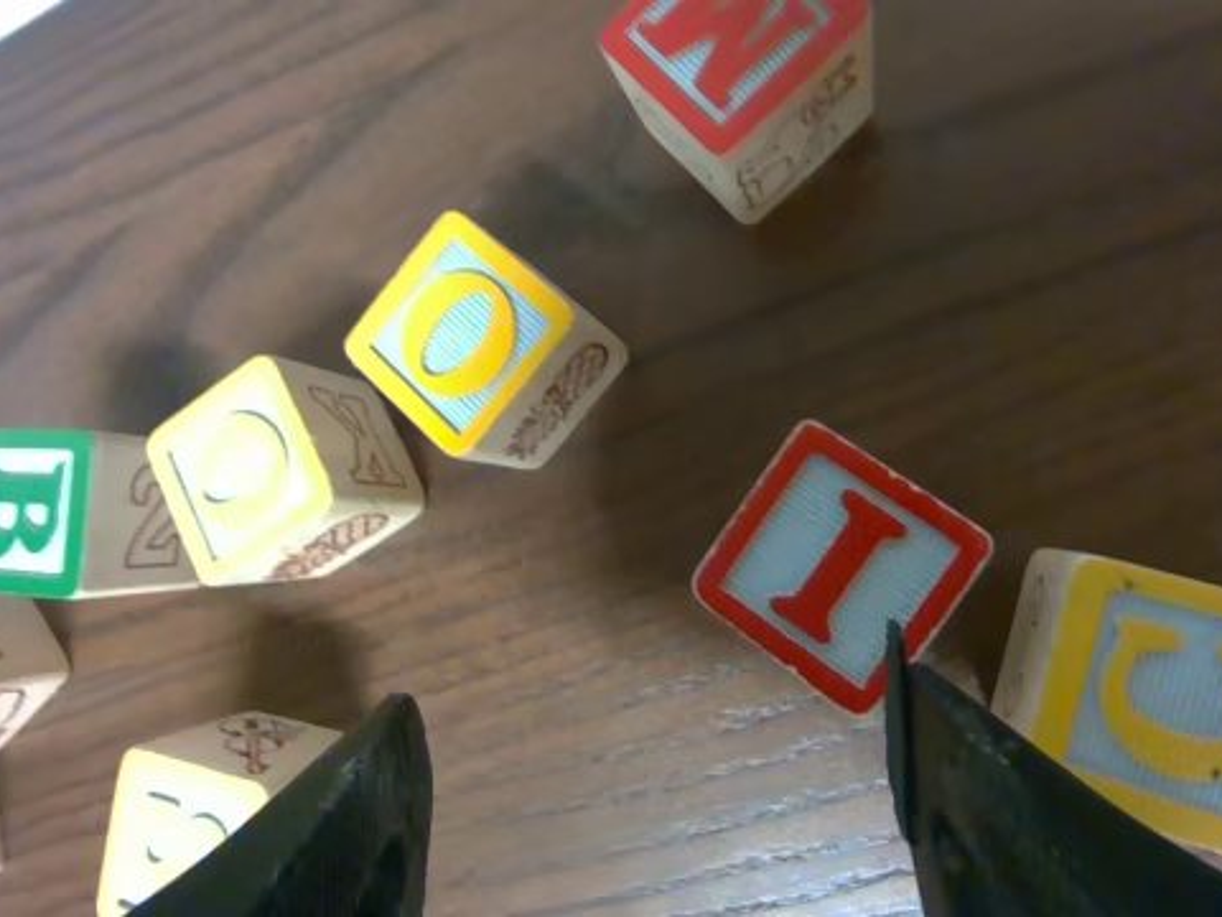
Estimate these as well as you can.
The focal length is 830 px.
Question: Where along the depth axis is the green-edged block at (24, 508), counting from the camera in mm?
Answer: 149mm

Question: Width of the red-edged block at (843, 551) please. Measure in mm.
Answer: 29mm

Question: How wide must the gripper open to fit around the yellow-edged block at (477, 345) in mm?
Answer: 39mm

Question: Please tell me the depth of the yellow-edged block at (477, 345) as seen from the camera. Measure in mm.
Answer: 127mm

